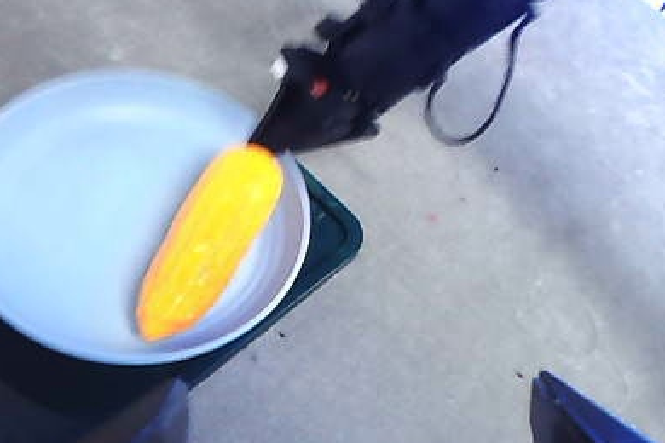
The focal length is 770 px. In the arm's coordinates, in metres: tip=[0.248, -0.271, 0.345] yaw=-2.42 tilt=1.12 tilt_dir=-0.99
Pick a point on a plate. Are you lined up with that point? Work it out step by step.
Plate: pixel (45, 195)
Going straight down, the gripper lands: below the picture
Offset right in the picture ~ -0.131 m
Offset up in the picture ~ 0.281 m
Picture right, in the arm's axes = (cos(yaw), sin(yaw)) = (cos(-2.42), sin(-2.42)) = (-0.751, -0.661)
Picture up, in the arm's axes = (-sin(yaw), cos(yaw)) = (0.661, -0.751)
Move = offset right * picture right + offset up * picture up = -0.131 * (-0.751, -0.661) + 0.281 * (0.661, -0.751) = (0.284, -0.124) m
Target = tip + move = (0.248, -0.271) + (0.284, -0.124) = (0.532, -0.395) m
Distance to move = sqrt(0.284**2 + (-0.124)**2) = 0.310 m
Lined up (within 0.02 m)? 0.310 >= 0.02, so no
